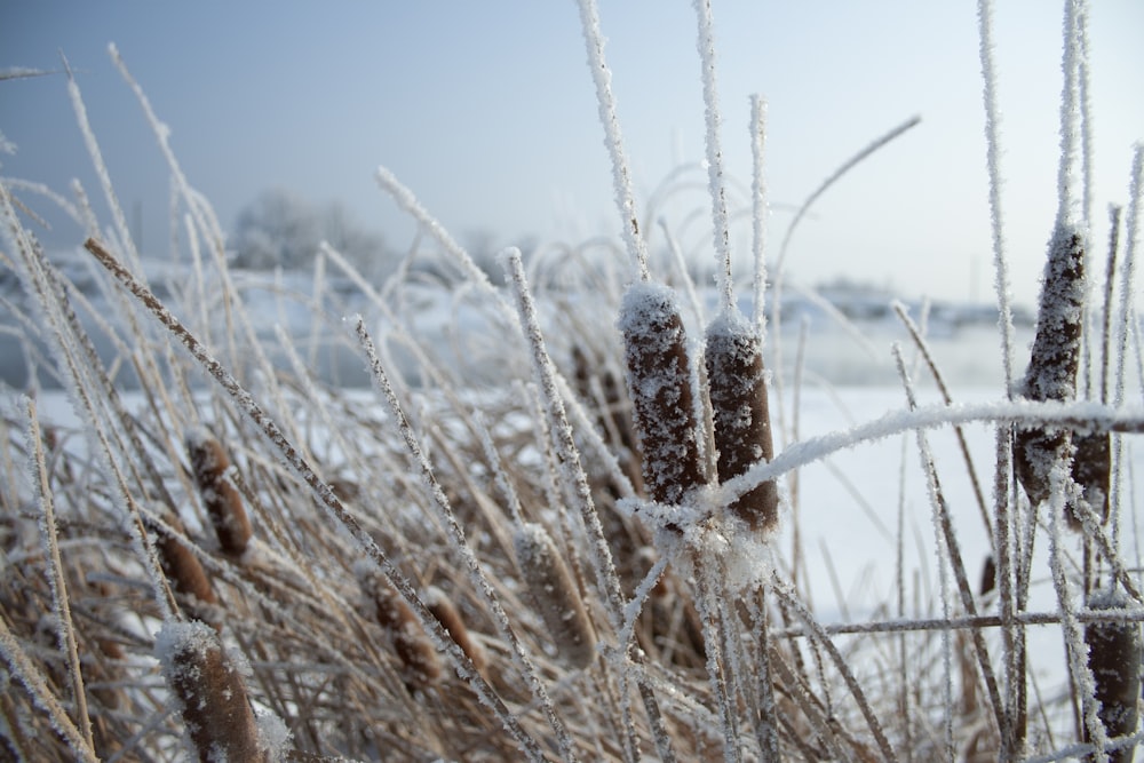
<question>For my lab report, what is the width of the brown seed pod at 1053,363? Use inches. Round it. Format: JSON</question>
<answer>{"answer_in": 1}</answer>
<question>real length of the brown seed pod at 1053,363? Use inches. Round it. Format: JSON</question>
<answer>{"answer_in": 6}</answer>
